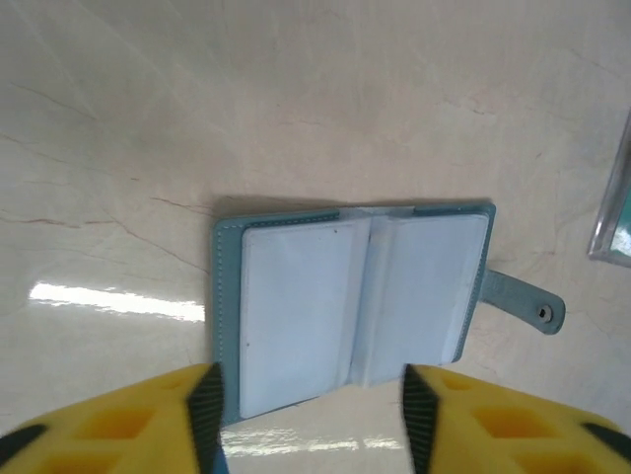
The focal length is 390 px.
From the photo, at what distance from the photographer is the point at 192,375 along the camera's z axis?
0.08 meters

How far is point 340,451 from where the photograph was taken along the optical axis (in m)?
0.24

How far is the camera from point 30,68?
0.387 ft

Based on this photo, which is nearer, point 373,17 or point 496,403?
point 496,403

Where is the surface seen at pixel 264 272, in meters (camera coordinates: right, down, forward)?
(-0.019, 0.014, 0.162)

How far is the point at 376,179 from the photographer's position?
7.17 inches

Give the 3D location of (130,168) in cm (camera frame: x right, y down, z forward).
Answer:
(-6.5, -2.5, 13.9)

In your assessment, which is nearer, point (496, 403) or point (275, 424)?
point (496, 403)

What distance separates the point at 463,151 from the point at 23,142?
0.19 m

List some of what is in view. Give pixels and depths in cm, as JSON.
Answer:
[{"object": "desk", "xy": [296, 99], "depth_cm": 15.4}, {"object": "holder", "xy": [350, 305], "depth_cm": 18.8}]

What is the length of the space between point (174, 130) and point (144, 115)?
1.1 centimetres

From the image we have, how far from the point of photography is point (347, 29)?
15.2cm

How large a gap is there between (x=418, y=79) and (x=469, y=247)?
0.303 feet

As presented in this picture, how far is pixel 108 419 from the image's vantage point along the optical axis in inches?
2.70

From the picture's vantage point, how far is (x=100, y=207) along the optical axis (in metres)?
0.14

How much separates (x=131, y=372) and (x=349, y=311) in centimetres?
10.2

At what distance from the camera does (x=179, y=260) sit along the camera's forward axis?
0.517ft

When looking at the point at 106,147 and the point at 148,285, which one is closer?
the point at 106,147
